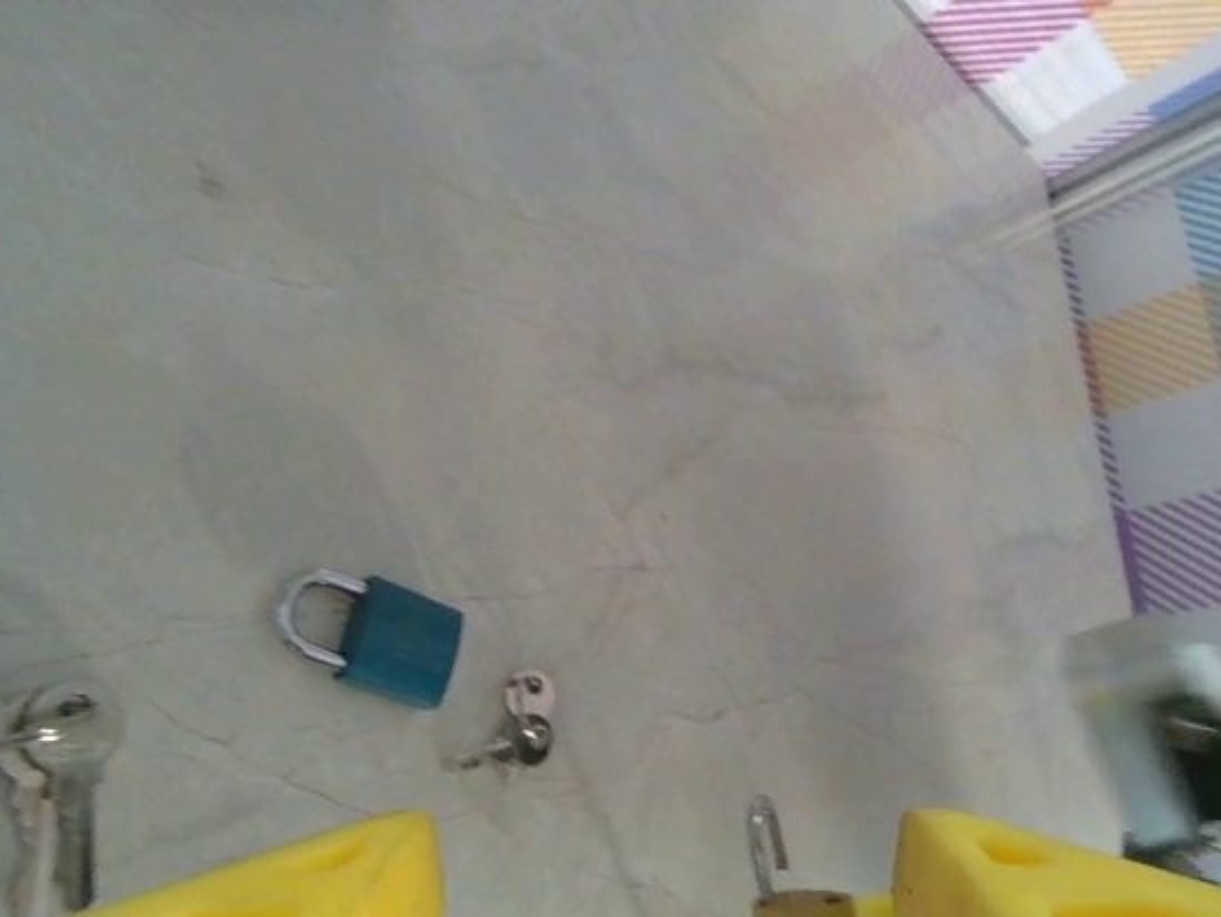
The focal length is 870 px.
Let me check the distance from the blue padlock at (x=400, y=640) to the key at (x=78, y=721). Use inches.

Roughly 2.4 in

